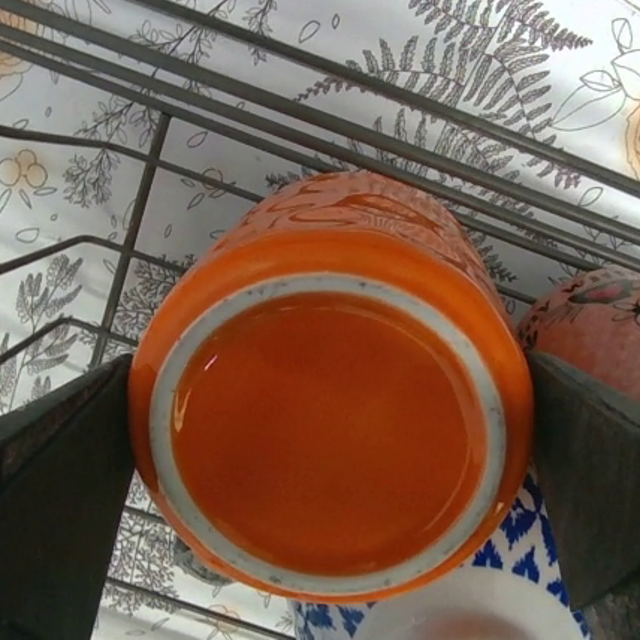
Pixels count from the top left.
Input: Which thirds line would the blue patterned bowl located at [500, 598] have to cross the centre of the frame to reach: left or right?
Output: Left.
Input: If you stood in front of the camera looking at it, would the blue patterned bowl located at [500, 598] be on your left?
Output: Yes.
